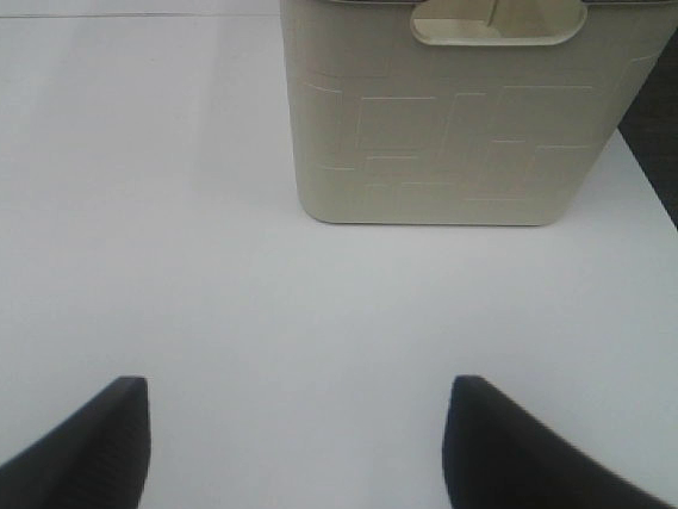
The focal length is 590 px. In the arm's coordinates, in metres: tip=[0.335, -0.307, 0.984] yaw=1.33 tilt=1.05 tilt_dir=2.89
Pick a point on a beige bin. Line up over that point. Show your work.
Beige bin: at (465, 118)
Going straight down, the gripper lands: below the picture
Error right in the picture ≈ 0.113 m
Error up in the picture ≈ 0.255 m
Picture right, in the arm's axes = (cos(yaw), sin(yaw)) = (cos(1.33), sin(1.33)) = (0.238, 0.971)
Picture up, in the arm's axes = (-sin(yaw), cos(yaw)) = (-0.971, 0.238)
Move = error right · picture right + error up · picture up = 0.113 · (0.238, 0.971) + 0.255 · (-0.971, 0.238) = (-0.221, 0.170) m
New position = tip + move = (0.335, -0.307) + (-0.221, 0.170) = (0.114, -0.137) m
Length of the move = √((-0.221)² + 0.170²) = 0.279 m
Lined up to begin with (within 0.02 m)? 0.279 ≥ 0.02, so no
